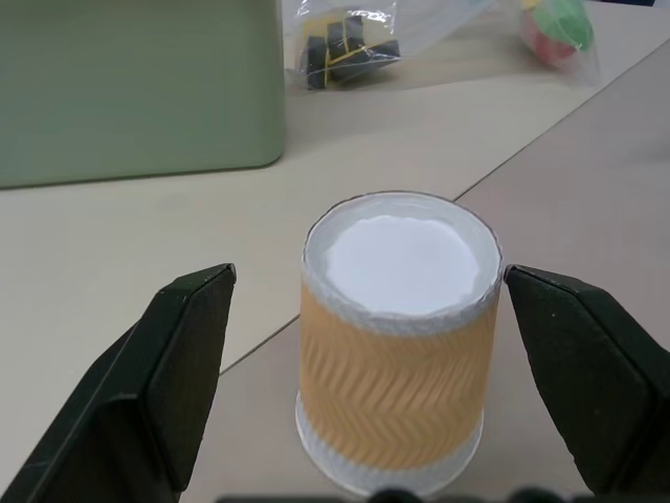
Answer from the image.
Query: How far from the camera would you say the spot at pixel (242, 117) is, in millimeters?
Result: 272 millimeters
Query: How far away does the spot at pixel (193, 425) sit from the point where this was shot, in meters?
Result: 0.072 meters
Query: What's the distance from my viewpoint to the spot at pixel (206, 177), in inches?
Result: 11.7 inches
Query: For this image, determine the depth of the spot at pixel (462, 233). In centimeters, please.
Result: 11.2 centimeters
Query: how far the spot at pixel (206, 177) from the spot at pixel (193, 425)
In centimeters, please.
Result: 25.0 centimeters
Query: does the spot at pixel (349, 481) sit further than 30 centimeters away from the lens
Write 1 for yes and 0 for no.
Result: 0
